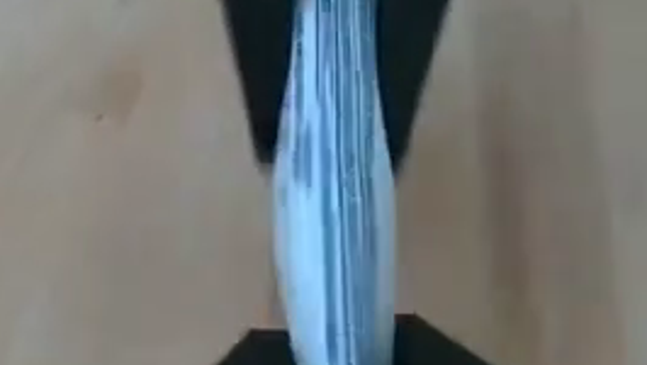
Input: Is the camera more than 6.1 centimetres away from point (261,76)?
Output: yes
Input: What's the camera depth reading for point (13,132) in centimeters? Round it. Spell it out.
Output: twenty-two centimetres
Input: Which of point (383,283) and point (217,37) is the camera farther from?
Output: point (217,37)
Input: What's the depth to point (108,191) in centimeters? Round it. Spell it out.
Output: twenty centimetres
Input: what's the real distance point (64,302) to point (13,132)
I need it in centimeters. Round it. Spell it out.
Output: seven centimetres
